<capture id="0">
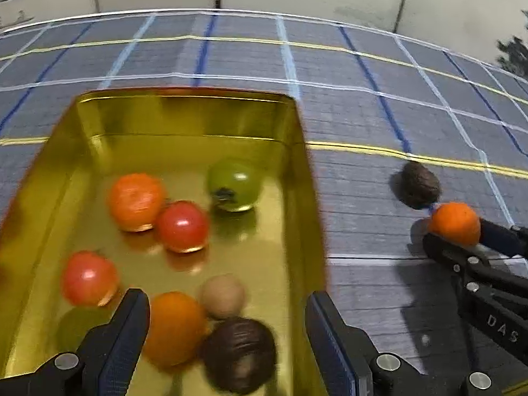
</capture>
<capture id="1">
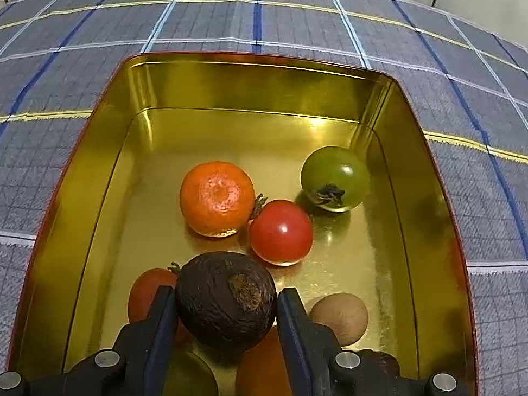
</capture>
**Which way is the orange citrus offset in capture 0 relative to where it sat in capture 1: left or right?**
left

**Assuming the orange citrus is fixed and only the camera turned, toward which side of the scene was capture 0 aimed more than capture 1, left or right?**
right

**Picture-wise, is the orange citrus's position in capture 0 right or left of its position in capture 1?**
left

